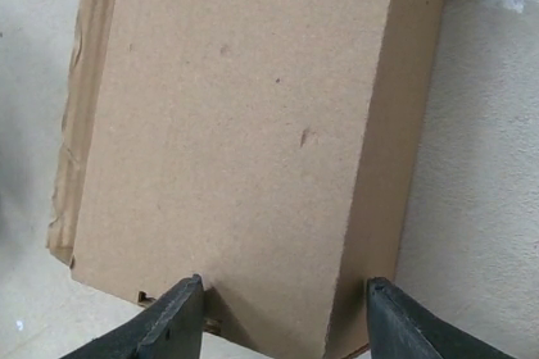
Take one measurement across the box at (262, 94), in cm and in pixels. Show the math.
True span ≈ 11.8 cm
Opposite edges: (72, 61), (421, 123)
Apparent span = √((421 - 72)² + (123 - 61)²) = 354 px
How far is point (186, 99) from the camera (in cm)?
15.9
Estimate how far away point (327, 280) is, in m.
0.14
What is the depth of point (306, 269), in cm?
13.9
